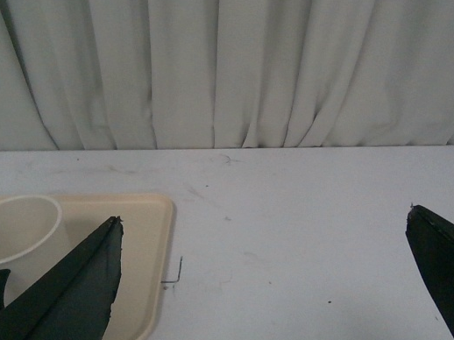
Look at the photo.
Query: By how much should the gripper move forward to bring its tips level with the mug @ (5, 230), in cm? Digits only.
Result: 19.4
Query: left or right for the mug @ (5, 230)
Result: left
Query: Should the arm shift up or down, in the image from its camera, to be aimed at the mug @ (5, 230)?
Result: down
